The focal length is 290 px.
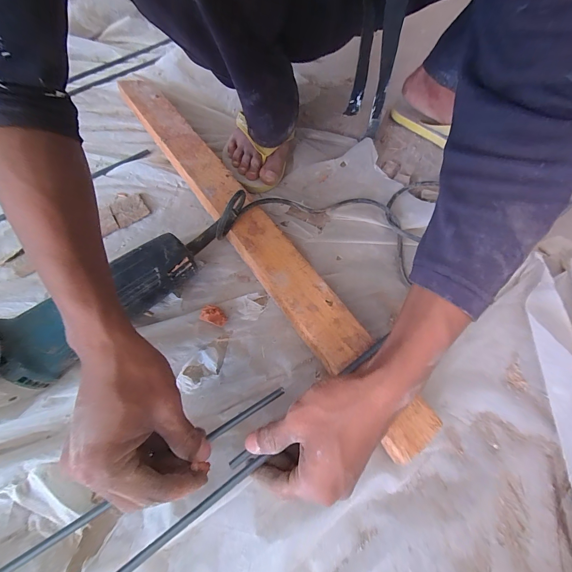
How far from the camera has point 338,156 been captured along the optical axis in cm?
45.0

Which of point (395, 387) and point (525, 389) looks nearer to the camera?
point (395, 387)

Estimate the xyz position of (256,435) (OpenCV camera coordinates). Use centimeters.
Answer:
(-2.4, 11.8, 24.2)

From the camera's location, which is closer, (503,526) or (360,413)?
(360,413)

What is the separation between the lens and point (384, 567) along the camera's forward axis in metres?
0.257

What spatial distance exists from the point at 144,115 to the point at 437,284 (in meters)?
0.482

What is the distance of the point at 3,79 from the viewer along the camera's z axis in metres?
0.193

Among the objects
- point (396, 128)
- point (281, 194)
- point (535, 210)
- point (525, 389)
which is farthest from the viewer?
point (396, 128)

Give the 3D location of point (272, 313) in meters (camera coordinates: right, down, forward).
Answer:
(-0.017, 0.030, 0.346)

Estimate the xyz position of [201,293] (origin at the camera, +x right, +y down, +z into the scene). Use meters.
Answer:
(-0.103, 0.007, 0.351)

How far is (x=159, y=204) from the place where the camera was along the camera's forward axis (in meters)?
0.406

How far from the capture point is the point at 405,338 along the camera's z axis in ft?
0.657

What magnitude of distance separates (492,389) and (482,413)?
30mm

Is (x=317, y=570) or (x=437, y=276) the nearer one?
(x=437, y=276)

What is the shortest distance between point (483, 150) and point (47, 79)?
1.070 feet

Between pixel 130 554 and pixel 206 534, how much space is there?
0.192ft

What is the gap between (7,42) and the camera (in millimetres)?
180

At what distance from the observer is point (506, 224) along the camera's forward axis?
18.8 cm

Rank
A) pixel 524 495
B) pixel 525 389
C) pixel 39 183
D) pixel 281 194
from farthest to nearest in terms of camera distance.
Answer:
pixel 281 194 > pixel 525 389 > pixel 524 495 > pixel 39 183

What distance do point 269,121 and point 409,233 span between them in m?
0.222

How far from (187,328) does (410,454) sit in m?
0.245

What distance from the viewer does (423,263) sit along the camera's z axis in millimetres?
222

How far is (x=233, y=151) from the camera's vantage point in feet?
1.413
